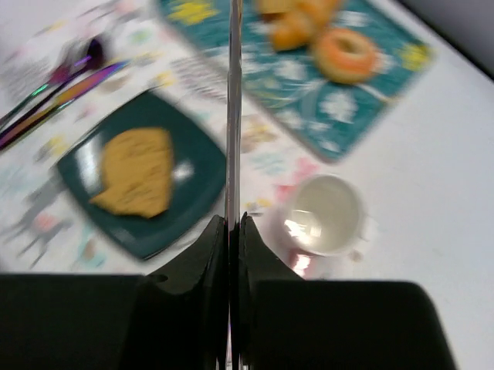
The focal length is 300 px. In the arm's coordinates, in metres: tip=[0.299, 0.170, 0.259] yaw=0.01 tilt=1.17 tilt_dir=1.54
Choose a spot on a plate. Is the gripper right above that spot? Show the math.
Plate: at (202, 163)
Spot straight below the gripper: (224, 256)
Error right in the picture ≈ -0.032 m
Error up in the picture ≈ 0.115 m
Picture right, in the arm's axes = (cos(yaw), sin(yaw)) = (cos(0.01), sin(0.01)) = (1.000, 0.010)
Picture up, in the arm's axes = (-sin(yaw), cos(yaw)) = (-0.010, 1.000)
Move = error right · picture right + error up · picture up = -0.032 · (1.000, 0.010) + 0.115 · (-0.010, 1.000) = (-0.033, 0.115) m
Goal = tip + move = (0.299, 0.170) + (-0.033, 0.115) = (0.266, 0.285) m
Length of the move = √((-0.033)² + 0.115²) = 0.120 m
Lined up (within 0.02 m)? 0.120 ≥ 0.02, so no
